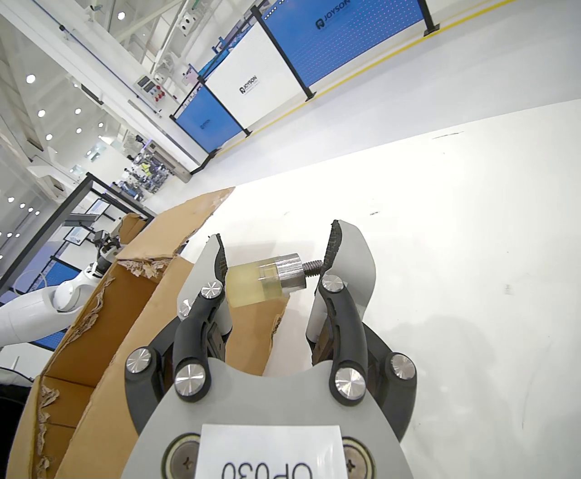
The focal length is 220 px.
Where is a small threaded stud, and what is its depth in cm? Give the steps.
Position in the image: (273, 278)
Endpoints: (269, 258), (278, 298)
Apparent size = √((278 - 269)² + (298 - 258)²) = 41 px
True size ≈ 2.3 cm
Distance = focal length × true size / apparent size = 220 × 2.3 / 41 = 12.3 cm
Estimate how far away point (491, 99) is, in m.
1.008
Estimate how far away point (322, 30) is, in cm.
205.8
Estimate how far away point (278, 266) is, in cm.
12.1
